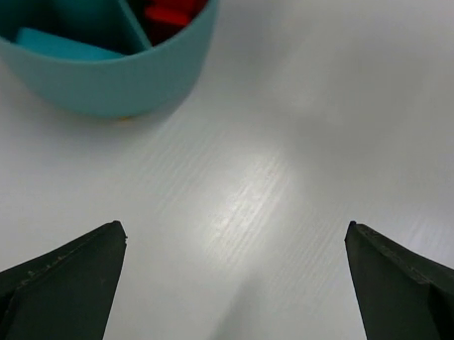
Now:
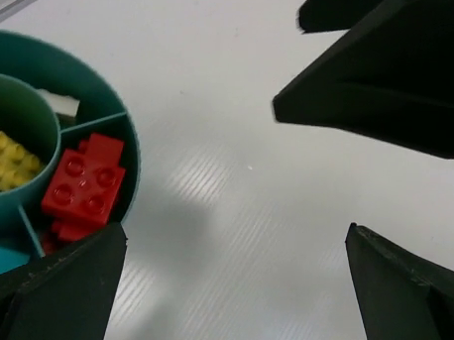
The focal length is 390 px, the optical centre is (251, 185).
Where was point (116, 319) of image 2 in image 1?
[218, 146]
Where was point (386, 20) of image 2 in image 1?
moved
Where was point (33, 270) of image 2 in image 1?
on the gripper
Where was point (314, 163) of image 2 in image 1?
[417, 0]
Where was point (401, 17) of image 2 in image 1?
out of view
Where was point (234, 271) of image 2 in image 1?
[333, 106]
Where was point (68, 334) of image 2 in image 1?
on the gripper
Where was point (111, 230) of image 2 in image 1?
on the gripper
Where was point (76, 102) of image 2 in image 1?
out of view
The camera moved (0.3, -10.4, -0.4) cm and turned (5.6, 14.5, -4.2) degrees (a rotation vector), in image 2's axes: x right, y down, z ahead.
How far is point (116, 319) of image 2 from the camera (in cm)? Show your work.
In image 1: (218, 146)
Lens distortion: small
Without the rotation = (218, 146) rotated by (-5.6, -14.5, 4.2) degrees = (116, 177)
Shift in y = 177 - 319 = -142 px
Pixels from centre = 177 - 185 = -8 px
Depth = (focal length * move down - pixels from centre * move ahead) / shift = (390 * (-10.4) - (-8) * (-0.4)) / (-142) = (-4056 - 3.2) / (-142) = -4059.2 / (-142) = 28.6 cm
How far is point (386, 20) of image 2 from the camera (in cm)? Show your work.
In image 1: it moved, so can't triangulate
Depth by eye ≈ 12.5 cm
